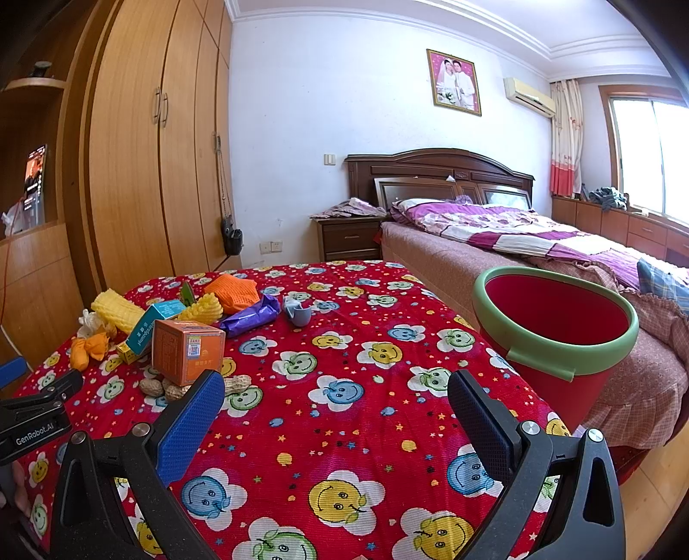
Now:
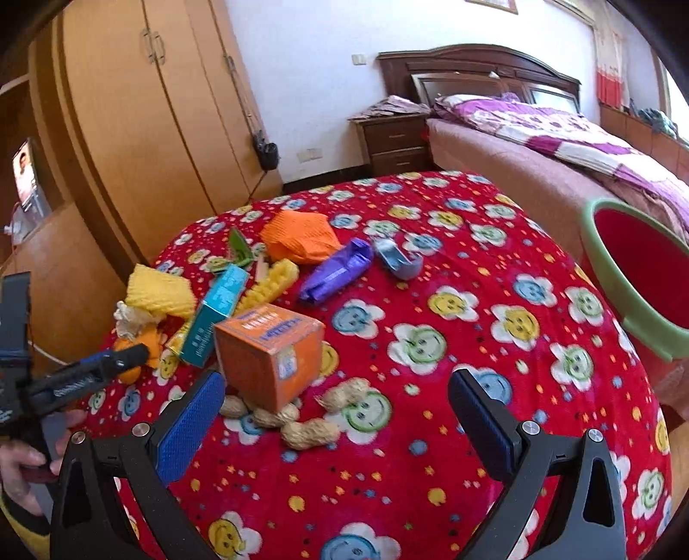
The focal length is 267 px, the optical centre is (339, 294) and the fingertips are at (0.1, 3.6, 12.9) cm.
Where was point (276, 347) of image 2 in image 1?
[188, 331]
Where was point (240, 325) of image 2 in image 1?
[171, 321]
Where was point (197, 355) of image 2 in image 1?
[137, 344]
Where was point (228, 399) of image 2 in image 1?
[150, 380]
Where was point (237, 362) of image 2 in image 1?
[163, 347]
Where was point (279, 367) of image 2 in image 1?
[187, 346]
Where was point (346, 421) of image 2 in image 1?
[229, 403]
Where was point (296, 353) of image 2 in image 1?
[202, 343]
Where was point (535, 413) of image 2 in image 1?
[383, 408]
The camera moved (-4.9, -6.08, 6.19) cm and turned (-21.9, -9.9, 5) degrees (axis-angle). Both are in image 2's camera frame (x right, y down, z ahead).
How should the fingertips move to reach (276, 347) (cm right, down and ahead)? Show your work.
In image 1: (188, 331)
Lens distortion: large, but it has little effect on this depth
Corrected for the turn = (188, 331) rotated by (21.9, 9.9, -5) degrees = (242, 239)
Shift in y = 239 - 347 = -108 px
Pixels from centre = 239 - 294 = -55 px
Depth = (focal length * move down - pixels from centre * move ahead) / shift = (267 * (-6.08) - (-55) * 6.19) / (-108) = (-1623.36 - (-340.45)) / (-108) = -1282.91 / (-108) = 11.9 cm
Right of the camera ≈ -2.9 cm
Down from the camera ≈ 2.5 cm
From the fingertips = (right, down, depth) - fingertips = (-2.9, 2.5, 11.9) - (0.1, 3.6, 12.9) = (-3.0, -1.1, -1.0) cm
Is that point where the fingertips would close? maybe
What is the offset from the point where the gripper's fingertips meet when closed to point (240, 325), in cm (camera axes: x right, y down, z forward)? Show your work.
In image 1: (171, 321)
Lens distortion: too large to triangulate
Depth by eye ≈ 14.3 cm
Right of the camera ≈ -5.6 cm
Down from the camera ≈ 1.8 cm
From the fingertips = (right, down, depth) - fingertips = (-5.6, 1.8, 14.3) - (0.1, 3.6, 12.9) = (-5.7, -1.8, 1.4) cm
Is that point where the fingertips would close? no
